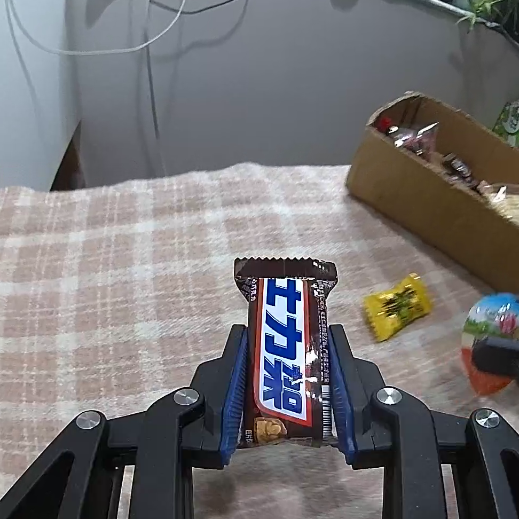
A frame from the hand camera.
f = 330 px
Between the pink checked cloth seen at 107,269 and the open cardboard box seen at 449,210, the one that comes first in depth is the pink checked cloth.
The yellow candy seen at 396,306 measures 24 millimetres across.
In this image, the depth of the brown chocolate bar seen at 286,349 is roughly 104 millimetres.
